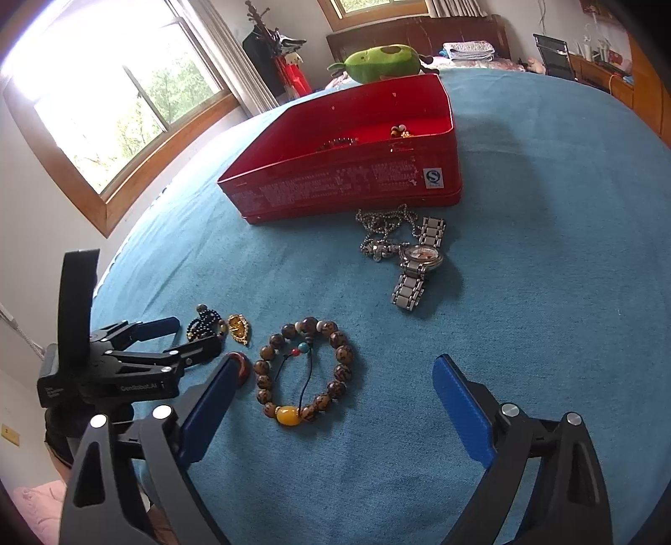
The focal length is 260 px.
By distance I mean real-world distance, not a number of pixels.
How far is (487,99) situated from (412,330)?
1.371ft

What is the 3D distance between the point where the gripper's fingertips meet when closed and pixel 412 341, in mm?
53

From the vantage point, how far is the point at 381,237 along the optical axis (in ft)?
0.68

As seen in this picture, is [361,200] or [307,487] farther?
[361,200]

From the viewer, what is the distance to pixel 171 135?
1.27 meters

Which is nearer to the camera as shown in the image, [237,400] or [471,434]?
[471,434]

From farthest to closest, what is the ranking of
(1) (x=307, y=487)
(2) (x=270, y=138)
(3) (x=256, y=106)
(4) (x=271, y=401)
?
(3) (x=256, y=106), (2) (x=270, y=138), (4) (x=271, y=401), (1) (x=307, y=487)

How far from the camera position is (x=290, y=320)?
0.648 feet

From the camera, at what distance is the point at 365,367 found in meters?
0.16

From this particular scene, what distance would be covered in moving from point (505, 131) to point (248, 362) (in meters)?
0.39

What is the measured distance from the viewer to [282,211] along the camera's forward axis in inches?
10.41

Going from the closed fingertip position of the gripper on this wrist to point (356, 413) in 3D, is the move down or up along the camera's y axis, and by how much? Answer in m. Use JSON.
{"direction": "down", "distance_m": 0.040}

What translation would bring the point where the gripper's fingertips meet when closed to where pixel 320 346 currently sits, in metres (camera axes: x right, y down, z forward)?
(-0.011, 0.005, 0.046)

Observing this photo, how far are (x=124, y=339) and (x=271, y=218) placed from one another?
0.681ft

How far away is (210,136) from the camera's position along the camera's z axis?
58.89 inches

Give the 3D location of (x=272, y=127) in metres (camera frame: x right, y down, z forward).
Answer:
(-0.094, -0.241, 0.329)

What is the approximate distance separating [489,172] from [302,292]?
21.3cm

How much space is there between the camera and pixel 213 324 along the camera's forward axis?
8.83 inches

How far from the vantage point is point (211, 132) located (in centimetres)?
149.0

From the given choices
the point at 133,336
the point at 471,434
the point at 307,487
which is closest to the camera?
the point at 471,434

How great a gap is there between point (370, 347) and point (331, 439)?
0.211 feet

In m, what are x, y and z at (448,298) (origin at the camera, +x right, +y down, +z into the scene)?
(0.075, 0.008, 0.159)

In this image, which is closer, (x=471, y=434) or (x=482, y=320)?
(x=471, y=434)

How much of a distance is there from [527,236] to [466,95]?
350 millimetres

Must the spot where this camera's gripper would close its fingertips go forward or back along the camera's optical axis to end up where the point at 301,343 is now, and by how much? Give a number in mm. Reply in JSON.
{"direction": "forward", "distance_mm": 45}

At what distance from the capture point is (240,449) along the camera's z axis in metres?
0.15

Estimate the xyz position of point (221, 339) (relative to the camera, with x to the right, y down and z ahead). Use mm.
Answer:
(-103, 48, 215)
